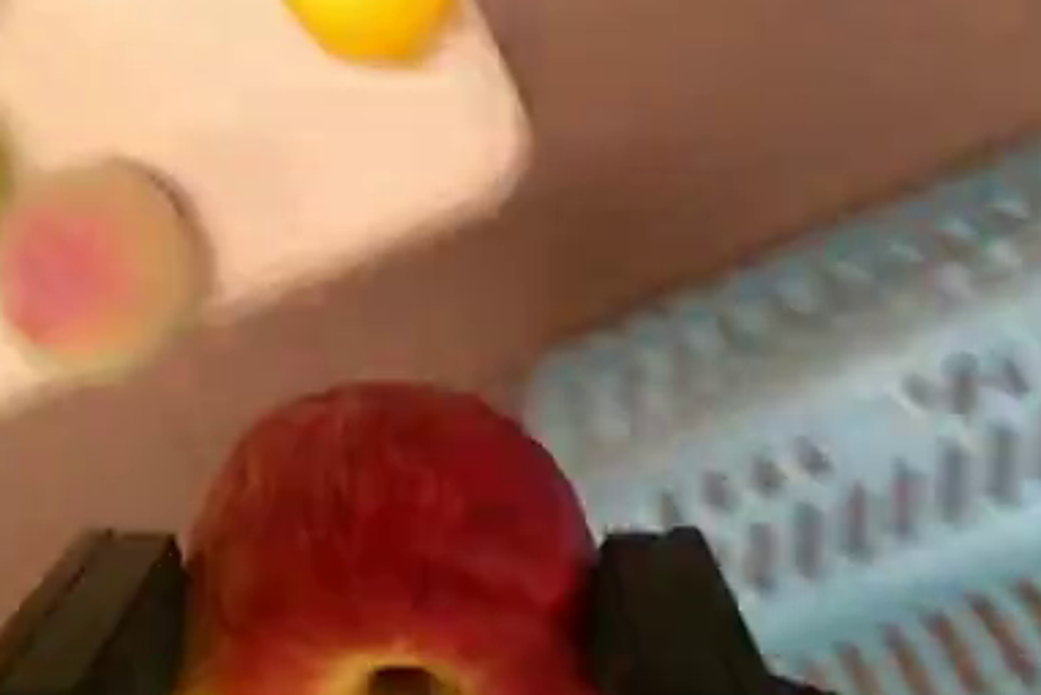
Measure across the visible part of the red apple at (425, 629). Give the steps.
Physical size ≈ 5.0 cm
Endpoints: (189, 601), (582, 649)
Apparent size = √((582 − 189)² + (649 − 601)²) = 396 px
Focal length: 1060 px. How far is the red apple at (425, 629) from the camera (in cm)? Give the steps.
Depth = focal length × physical size ÷ apparent size = 1060 × 5.0 ÷ 396 = 13.4 cm
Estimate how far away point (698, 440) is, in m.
0.261
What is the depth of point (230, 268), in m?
0.441
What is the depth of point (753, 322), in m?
0.369
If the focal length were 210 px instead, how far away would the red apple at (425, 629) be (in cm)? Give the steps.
Depth = focal length × physical size ÷ apparent size = 210 × 5.0 ÷ 396 = 2.7 cm
